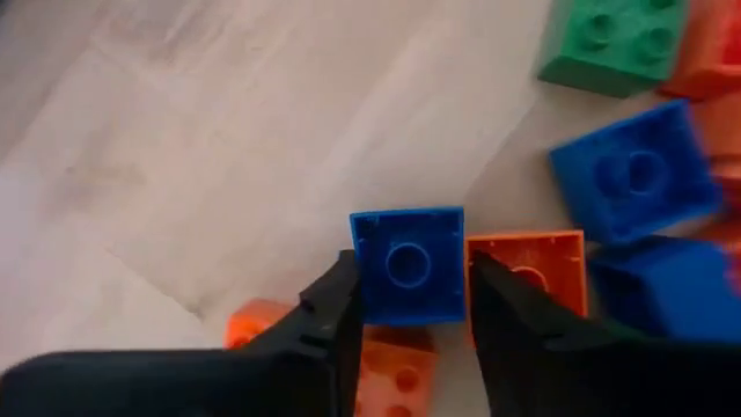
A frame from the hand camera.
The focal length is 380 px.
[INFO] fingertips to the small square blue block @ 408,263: 1.1 centimetres
